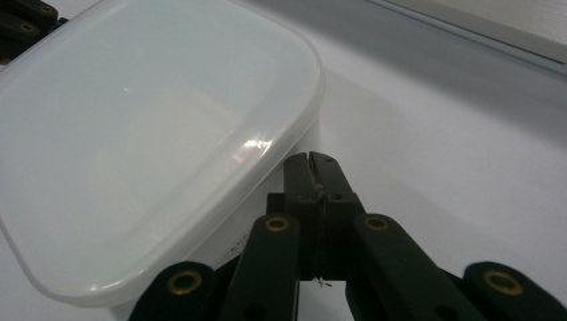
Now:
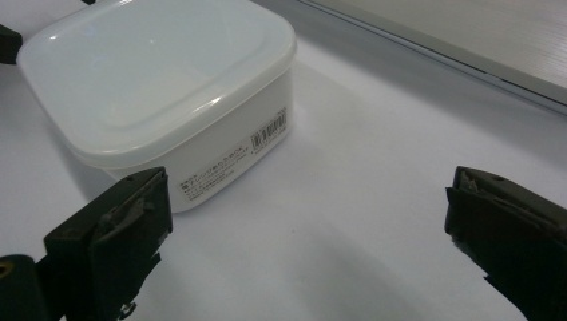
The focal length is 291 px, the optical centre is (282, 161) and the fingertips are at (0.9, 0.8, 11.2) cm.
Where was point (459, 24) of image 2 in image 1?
out of view
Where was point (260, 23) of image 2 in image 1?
[271, 49]
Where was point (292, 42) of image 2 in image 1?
[318, 76]
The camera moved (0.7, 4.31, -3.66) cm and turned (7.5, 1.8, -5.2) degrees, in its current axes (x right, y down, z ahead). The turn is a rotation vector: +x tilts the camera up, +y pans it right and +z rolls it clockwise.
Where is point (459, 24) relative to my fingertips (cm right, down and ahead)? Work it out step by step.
Match in image 1: out of view, so can't triangulate
Depth ≈ 21.4 cm
Right of the camera ≈ 13.2 cm
Down from the camera ≈ -10.2 cm
From the fingertips = (right, down, depth) − fingertips = (13.2, -10.2, 21.4) − (0.9, 0.8, 11.2) = (12.3, -11.0, 10.2) cm
Would the fingertips close on that exact spot? no
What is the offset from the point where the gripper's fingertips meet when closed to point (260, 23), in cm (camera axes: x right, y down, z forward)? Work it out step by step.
Match in image 1: (271, 49)
Lens distortion: small
Without the rotation = (271, 49) rotated by (-7.5, -1.8, 5.2) degrees = (271, 90)
Parallax in y = 90 − 23 = 67 px
Pixels from centre = 90 − 161 = -71 px
Depth = (focal length × move down − pixels from centre × move ahead) ÷ parallax = (291 × 4.31 − (-71) × (-3.66)) ÷ 67 = (1254.21 − 259.86) ÷ 67 = 994.35 ÷ 67 = 14.8 cm
Right of the camera = (x − centre x) × depth ÷ focal length = (260 − 282) × 14.8 ÷ 291 = -1.1 cm
Down from the camera = (y − centre y) × depth ÷ focal length = (23 − 161) × 14.8 ÷ 291 = -7.0 cm
From the fingertips = (right, down, depth) − fingertips = (-1.1, -7.0, 14.8) − (0.9, 0.8, 11.2) = (-2.0, -7.8, 3.6) cm
Would the fingertips close on that exact spot? no
